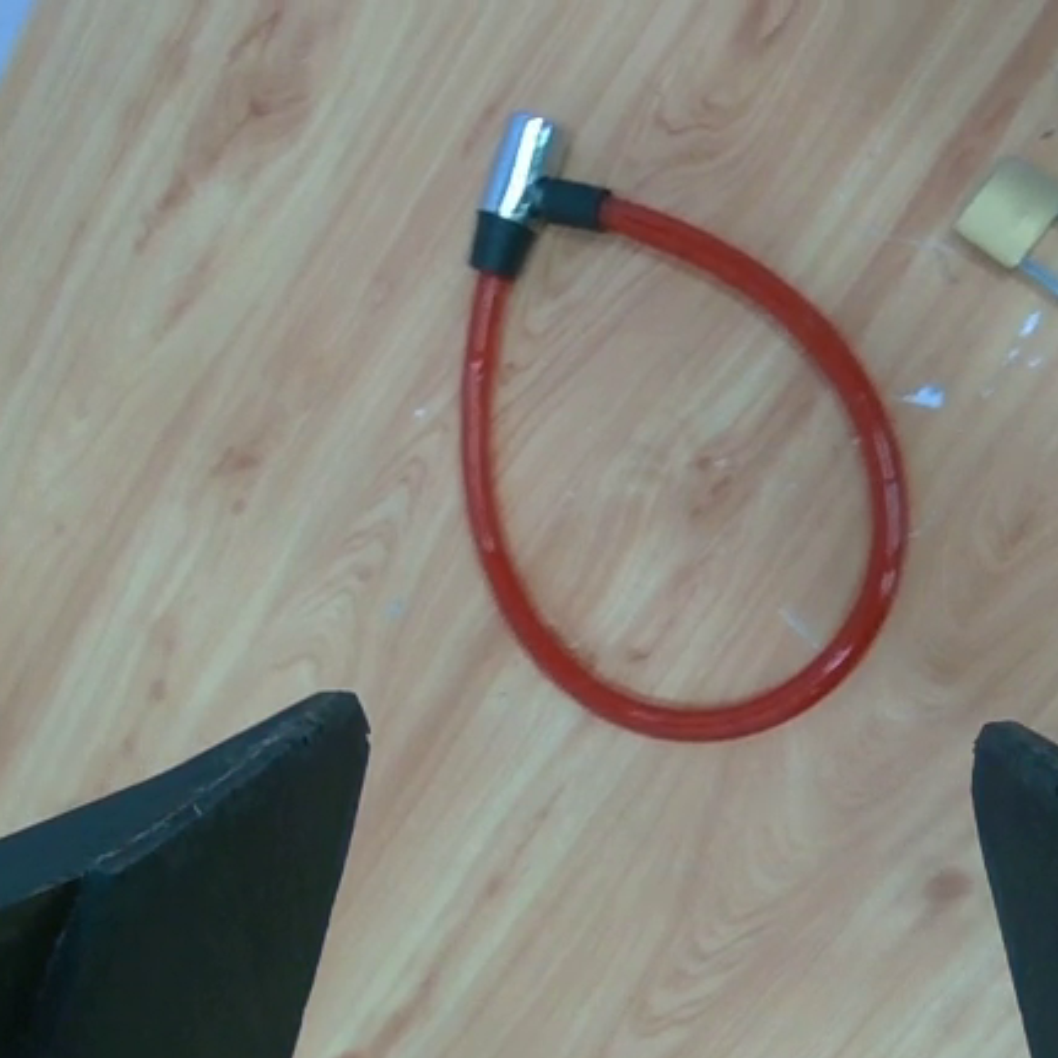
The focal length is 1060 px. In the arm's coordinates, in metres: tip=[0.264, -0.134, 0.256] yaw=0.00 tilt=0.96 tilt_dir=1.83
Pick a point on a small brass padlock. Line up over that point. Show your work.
Small brass padlock: pixel (1015, 209)
Going straight down, the gripper lands at: (909, 683)
Error right in the picture ≈ 0.037 m
Error up in the picture ≈ 0.159 m
Picture right, in the arm's axes = (cos(yaw), sin(yaw)) = (cos(0.00), sin(0.00)) = (1.000, 0.000)
Picture up, in the arm's axes = (-sin(yaw), cos(yaw)) = (0.000, 1.000)
Move = error right * picture right + error up * picture up = 0.037 * (1.000, 0.000) + 0.159 * (0.000, 1.000) = (0.037, 0.159) m
New position = tip + move = (0.264, -0.134) + (0.037, 0.159) = (0.301, 0.025) m
Distance to move = sqrt(0.037^2 + 0.159^2) = 0.163 m
Lined up already (within 0.02 m)? 0.163 >= 0.02, so no
